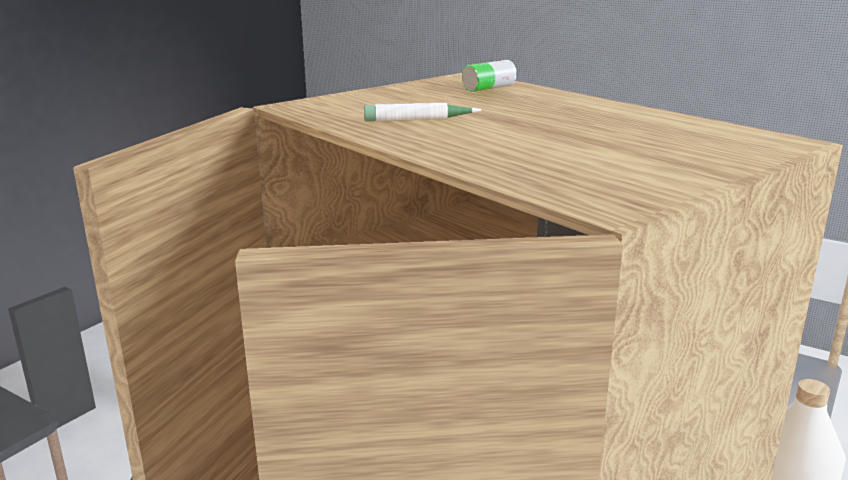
If I'm looking through this camera, how far away is the marker located at (414,111) (centimetres)? Just the number.
=> 63.2
Please report the distance between the lens and the battery located at (488,75). I need it in centimetres. Just the number.
=> 74.1
I need to know if pixel (645,389) is closer than 83 centimeters to the camera. Yes or no?
=> yes
Need depth of pixel (829,223) from the camera. I need it in centimetres. Just the number.
=> 307.3
The marker located at (414,111) and pixel (809,454): distance (centimetres)? Just the number.
=> 55.2
